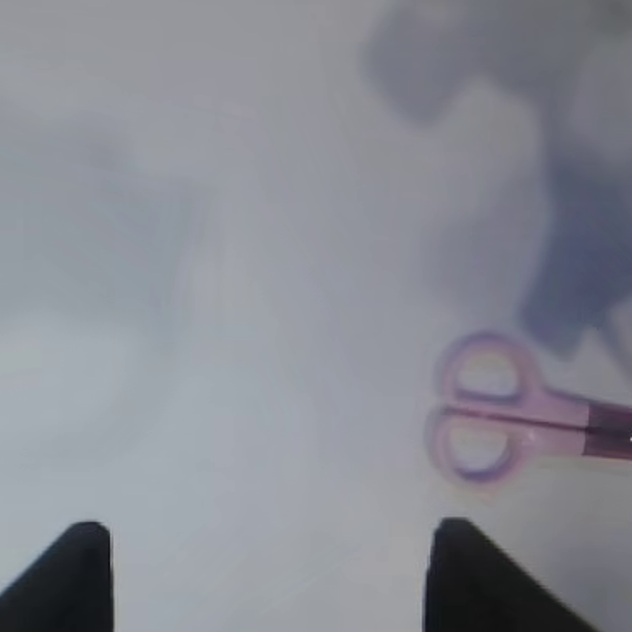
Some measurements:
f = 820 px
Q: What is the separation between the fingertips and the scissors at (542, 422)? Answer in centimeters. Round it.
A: Close to 21 centimeters.
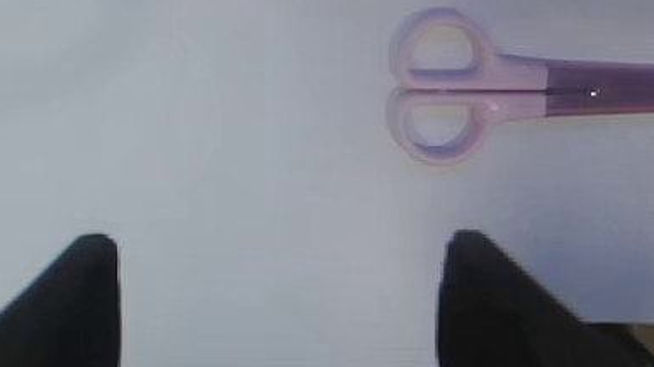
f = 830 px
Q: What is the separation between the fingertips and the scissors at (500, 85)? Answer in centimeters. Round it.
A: Close to 20 centimeters.
